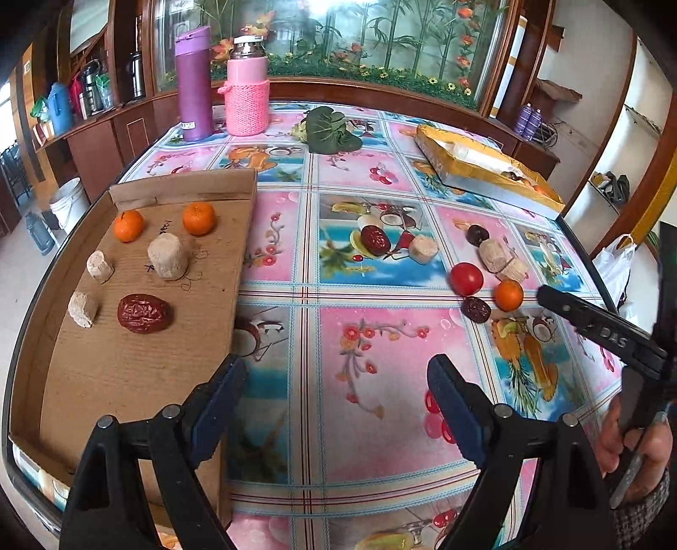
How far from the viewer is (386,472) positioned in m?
0.128

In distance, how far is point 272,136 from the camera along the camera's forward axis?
38.5 centimetres

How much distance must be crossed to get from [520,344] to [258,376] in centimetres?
22.8

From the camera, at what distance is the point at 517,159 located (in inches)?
43.47

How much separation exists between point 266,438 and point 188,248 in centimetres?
17.3

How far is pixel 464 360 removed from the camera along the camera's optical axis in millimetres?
183

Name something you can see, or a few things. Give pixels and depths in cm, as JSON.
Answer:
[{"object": "cardboard tray", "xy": [127, 372], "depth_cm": 13.5}]

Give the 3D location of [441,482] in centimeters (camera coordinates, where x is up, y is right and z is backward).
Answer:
(-13.0, 6.8, -12.3)

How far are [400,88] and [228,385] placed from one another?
1433mm

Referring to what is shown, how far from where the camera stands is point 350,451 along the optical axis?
0.445 ft

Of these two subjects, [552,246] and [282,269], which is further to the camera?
[552,246]

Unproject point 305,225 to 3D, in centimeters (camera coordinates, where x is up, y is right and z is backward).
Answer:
(5.8, -3.1, -25.2)

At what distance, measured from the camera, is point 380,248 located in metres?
0.230

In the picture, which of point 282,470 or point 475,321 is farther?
point 475,321

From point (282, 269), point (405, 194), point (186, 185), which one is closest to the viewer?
point (282, 269)

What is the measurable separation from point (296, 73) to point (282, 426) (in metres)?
1.371

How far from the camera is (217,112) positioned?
0.451 metres

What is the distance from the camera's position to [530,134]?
99.4cm
